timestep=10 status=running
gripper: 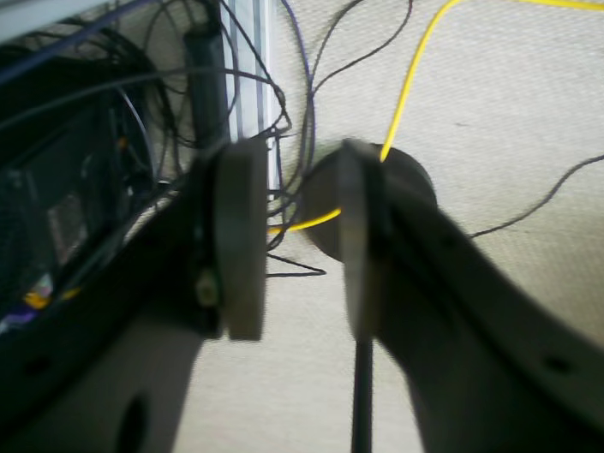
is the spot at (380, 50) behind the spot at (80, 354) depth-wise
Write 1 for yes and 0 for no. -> 1
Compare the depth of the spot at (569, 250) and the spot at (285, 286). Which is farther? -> the spot at (285, 286)
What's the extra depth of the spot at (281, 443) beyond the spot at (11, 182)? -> 77.4 centimetres
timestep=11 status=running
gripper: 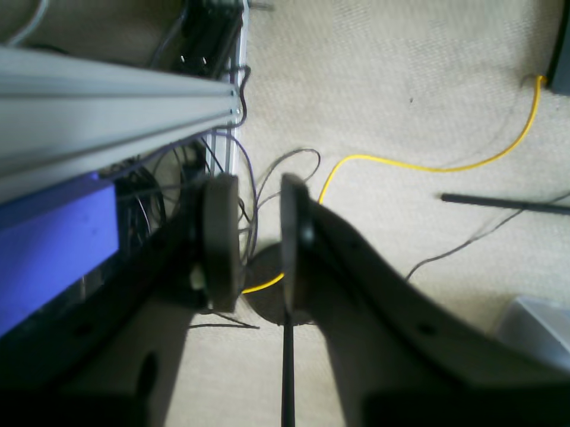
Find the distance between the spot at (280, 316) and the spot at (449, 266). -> 40.7 centimetres
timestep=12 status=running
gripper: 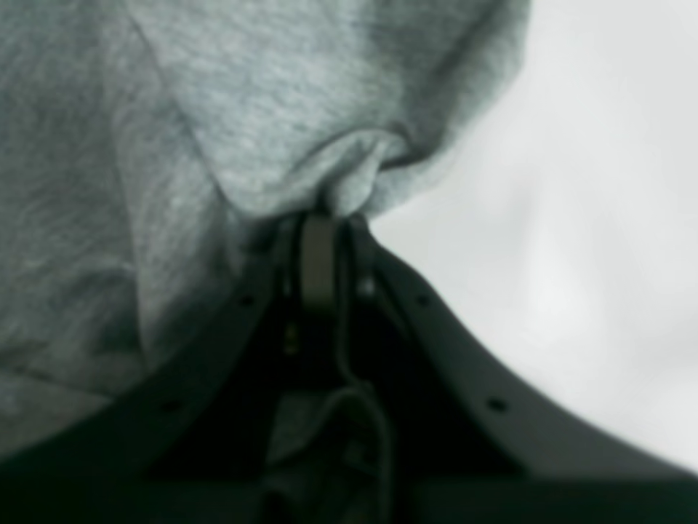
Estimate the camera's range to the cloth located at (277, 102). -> 10.9 centimetres
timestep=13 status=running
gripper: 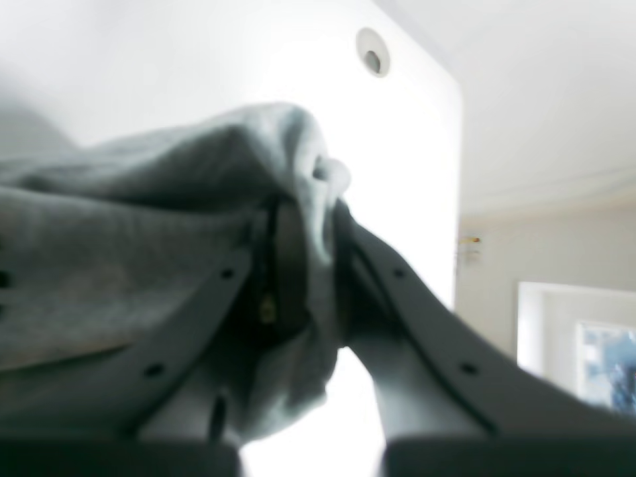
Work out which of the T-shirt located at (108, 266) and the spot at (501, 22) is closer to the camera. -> the T-shirt located at (108, 266)
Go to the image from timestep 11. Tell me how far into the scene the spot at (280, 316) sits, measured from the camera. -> 79.1 centimetres
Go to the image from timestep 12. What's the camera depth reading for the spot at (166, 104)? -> 10.6 centimetres
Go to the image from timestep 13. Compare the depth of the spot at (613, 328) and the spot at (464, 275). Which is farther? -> the spot at (464, 275)
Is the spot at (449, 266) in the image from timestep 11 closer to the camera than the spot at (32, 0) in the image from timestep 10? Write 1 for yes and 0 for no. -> 0
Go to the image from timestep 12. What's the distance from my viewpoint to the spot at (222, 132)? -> 10.7 centimetres
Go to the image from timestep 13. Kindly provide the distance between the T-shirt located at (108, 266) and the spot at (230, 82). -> 26.9 centimetres
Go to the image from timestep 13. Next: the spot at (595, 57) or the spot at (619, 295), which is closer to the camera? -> the spot at (595, 57)
